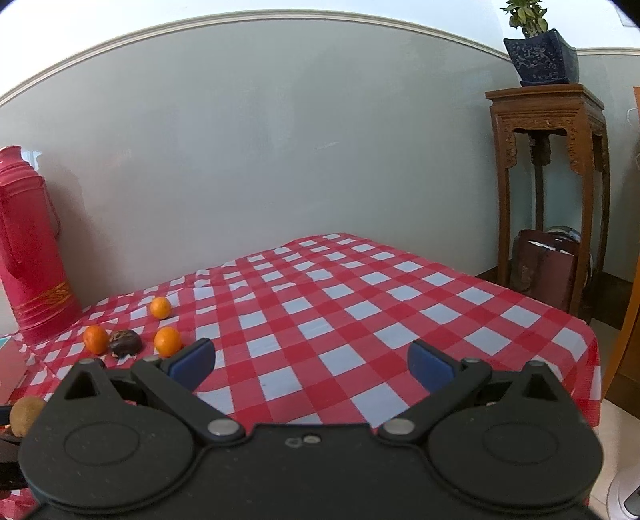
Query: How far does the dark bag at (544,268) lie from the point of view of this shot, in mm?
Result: It's 621 millimetres away.
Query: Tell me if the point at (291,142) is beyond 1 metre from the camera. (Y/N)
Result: N.
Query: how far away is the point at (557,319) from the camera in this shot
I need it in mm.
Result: Somewhere near 209 millimetres.
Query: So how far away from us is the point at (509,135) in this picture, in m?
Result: Roughly 0.620 metres.
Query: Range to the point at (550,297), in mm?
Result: Roughly 621 millimetres from the viewpoint.
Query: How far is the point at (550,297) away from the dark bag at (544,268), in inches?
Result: Roughly 3.3 inches in a straight line.
